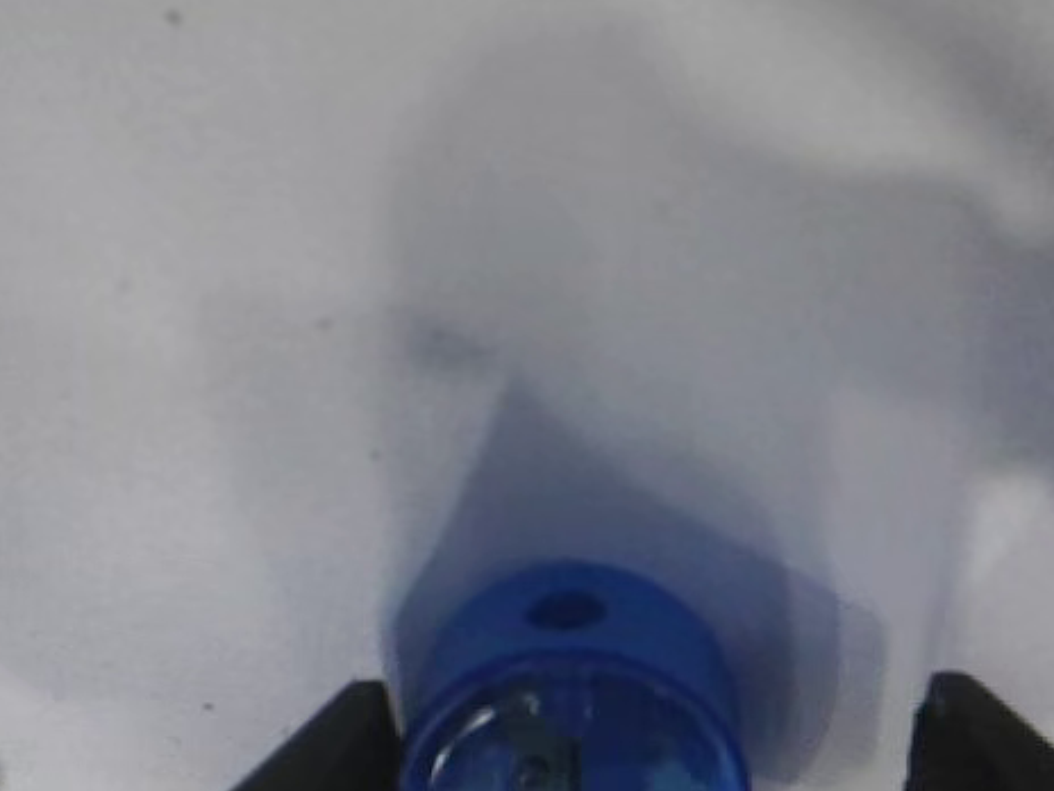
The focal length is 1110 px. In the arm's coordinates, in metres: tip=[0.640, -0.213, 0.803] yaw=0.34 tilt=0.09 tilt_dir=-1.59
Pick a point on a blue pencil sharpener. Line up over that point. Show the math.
Blue pencil sharpener: at (575, 780)
Where the gripper would land: (647, 709)
Offset right in the image: about -0.006 m
Offset up in the image: about 0.003 m
Image right, in the arm's axes = (cos(yaw), sin(yaw)) = (cos(0.34), sin(0.34)) = (0.943, 0.333)
Image up, in the arm's axes = (-sin(yaw), cos(yaw)) = (-0.333, 0.943)
Move = offset right * image right + offset up * image up = -0.006 * (0.943, 0.333) + 0.003 * (-0.333, 0.943) = (-0.007, 0.001) m
Target = tip + move = (0.640, -0.213) + (-0.007, 0.001) = (0.633, -0.212) m
Length of the move = sqrt((-0.007)^2 + 0.001^2) = 0.007 m
Already lined up (within 0.02 m)? 0.007 < 0.02, so yes
